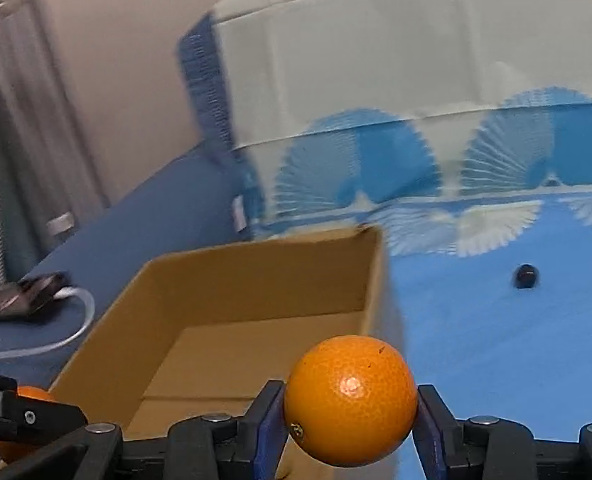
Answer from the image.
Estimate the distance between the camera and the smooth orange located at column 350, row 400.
12.0 cm
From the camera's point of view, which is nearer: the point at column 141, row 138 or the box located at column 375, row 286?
the box located at column 375, row 286
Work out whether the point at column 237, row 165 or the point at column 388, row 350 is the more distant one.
the point at column 237, row 165
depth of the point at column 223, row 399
52.3 cm
